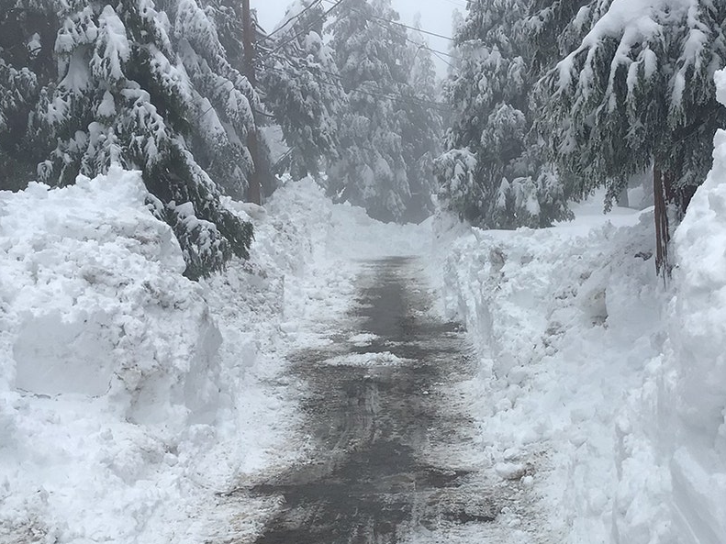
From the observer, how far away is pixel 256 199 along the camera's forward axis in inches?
900

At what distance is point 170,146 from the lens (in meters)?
11.9

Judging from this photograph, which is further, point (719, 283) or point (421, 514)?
point (421, 514)

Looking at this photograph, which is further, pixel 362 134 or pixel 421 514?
pixel 362 134

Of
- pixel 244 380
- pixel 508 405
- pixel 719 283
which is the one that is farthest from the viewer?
pixel 244 380

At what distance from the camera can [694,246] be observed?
15.0 ft

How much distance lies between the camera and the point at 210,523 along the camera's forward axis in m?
6.76

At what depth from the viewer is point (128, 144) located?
39.2 feet

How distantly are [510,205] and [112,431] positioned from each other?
15.4 metres

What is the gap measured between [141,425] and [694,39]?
642cm

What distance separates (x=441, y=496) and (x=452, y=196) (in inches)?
618

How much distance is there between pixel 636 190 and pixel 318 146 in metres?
12.2

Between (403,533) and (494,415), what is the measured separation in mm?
2925

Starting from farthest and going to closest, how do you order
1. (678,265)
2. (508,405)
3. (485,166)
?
(485,166)
(508,405)
(678,265)

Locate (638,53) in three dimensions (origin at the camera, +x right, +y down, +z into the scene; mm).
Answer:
(2657, -2111, 7307)

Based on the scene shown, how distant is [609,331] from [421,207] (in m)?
35.7

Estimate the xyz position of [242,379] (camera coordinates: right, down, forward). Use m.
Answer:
(-1.65, 1.49, 10.91)

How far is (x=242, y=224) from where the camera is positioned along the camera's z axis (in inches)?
502

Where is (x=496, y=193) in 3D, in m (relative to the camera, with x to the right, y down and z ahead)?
(3.72, -2.21, 21.45)

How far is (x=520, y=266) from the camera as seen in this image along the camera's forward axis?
1241 centimetres

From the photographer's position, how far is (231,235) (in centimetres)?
1252

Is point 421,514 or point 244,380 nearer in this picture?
point 421,514

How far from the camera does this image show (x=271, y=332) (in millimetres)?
13779
